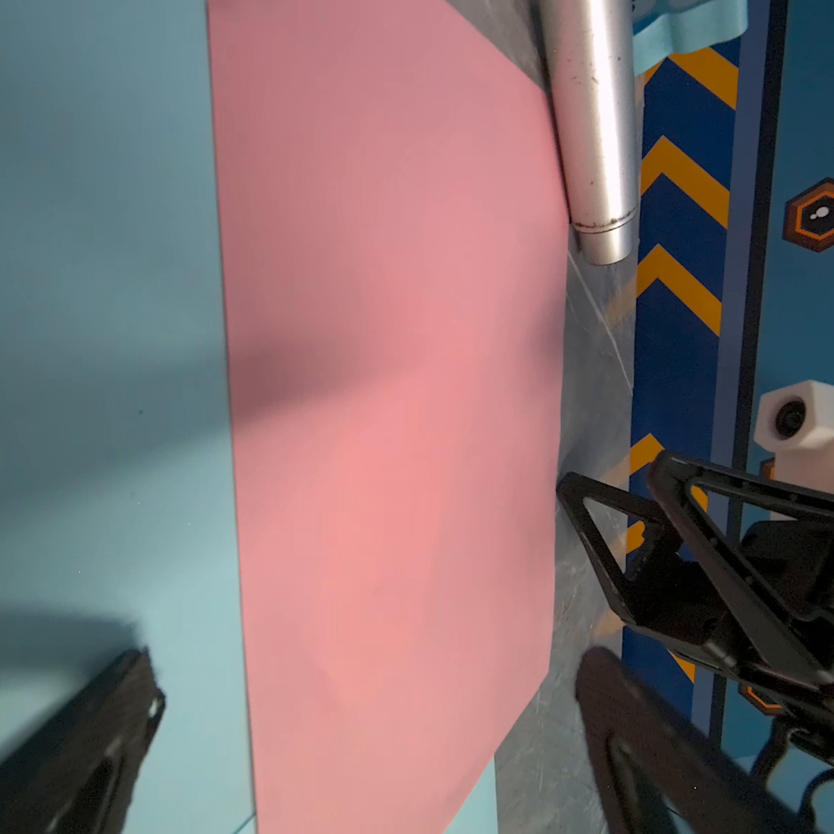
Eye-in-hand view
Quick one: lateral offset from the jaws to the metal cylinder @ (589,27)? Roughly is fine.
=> 9 centimeters right or so.
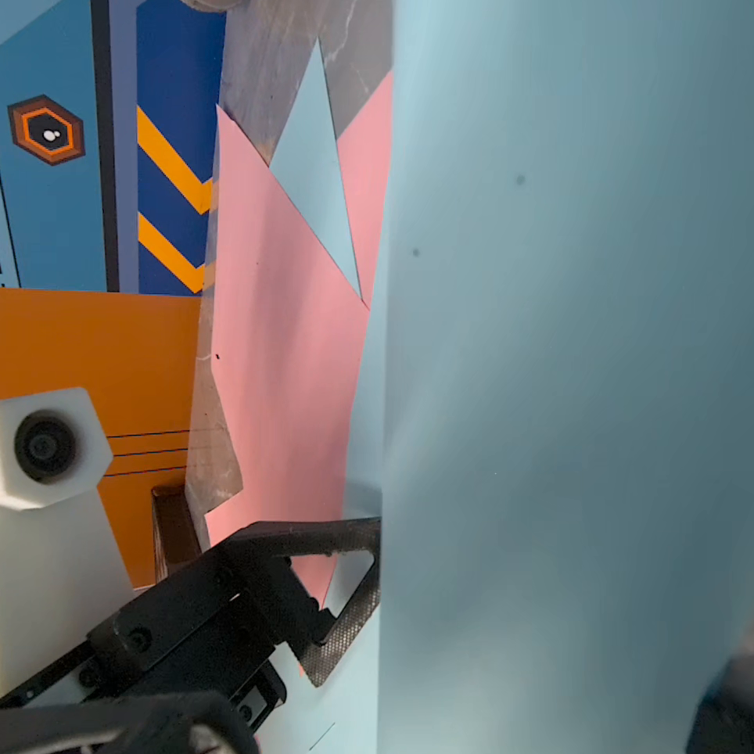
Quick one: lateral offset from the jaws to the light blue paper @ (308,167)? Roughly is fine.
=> 6 centimeters left or so.
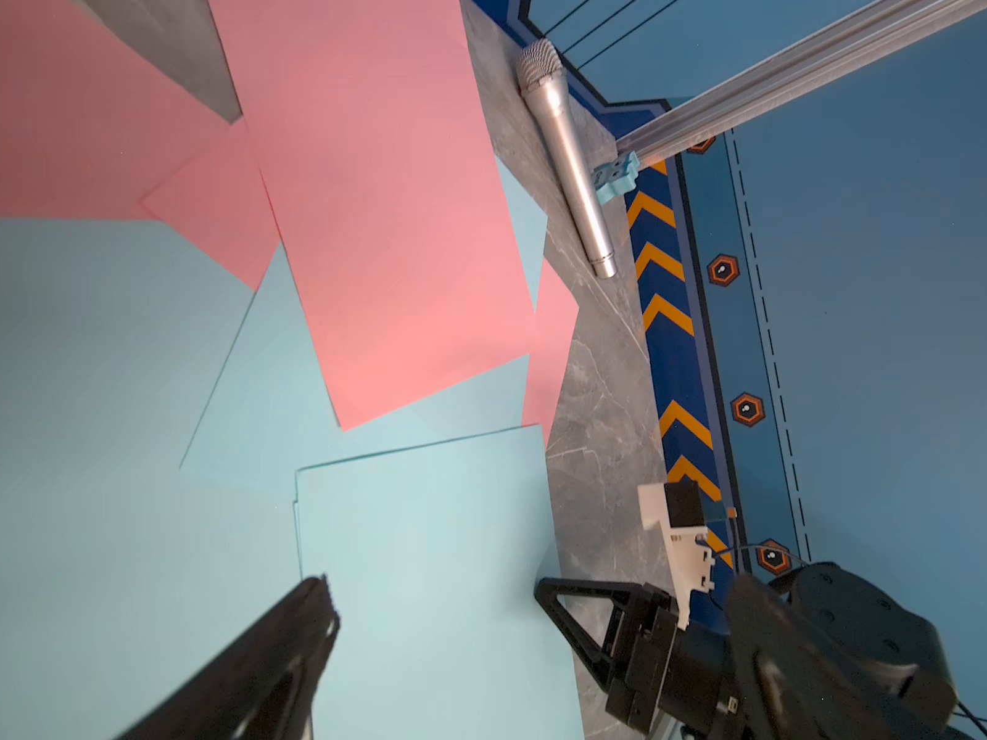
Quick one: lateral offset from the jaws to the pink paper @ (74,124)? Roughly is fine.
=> 18 centimeters left or so.
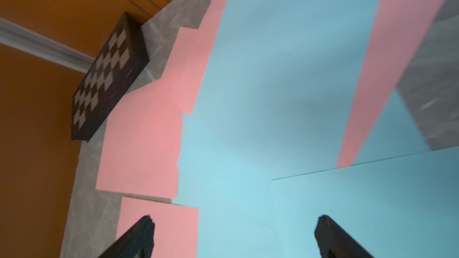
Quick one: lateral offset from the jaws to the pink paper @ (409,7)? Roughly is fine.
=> 16 centimeters right or so.
